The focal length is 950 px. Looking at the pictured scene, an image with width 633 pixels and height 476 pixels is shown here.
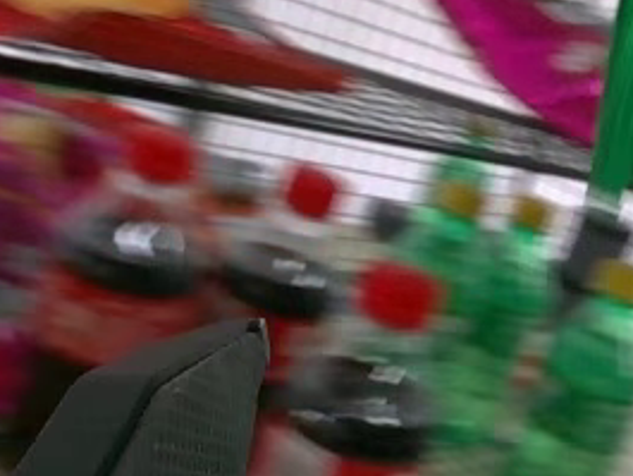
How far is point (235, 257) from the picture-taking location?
1.366 ft

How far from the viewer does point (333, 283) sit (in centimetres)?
42.0

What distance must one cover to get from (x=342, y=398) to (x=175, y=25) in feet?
0.557

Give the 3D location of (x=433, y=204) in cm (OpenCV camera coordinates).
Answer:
(6.5, -1.8, 51.6)

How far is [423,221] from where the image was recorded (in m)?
0.510

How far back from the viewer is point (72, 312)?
377mm

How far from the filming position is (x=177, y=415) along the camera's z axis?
8.1cm

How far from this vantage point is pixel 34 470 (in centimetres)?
7.2

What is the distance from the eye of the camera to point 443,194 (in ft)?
1.649

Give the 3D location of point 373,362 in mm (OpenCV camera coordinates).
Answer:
(20, 43, 326)

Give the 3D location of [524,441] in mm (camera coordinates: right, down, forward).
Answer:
(103, 102, 457)

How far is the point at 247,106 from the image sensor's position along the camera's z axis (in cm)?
21.1

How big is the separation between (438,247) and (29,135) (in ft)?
0.707

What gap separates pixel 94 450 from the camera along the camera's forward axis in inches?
2.84
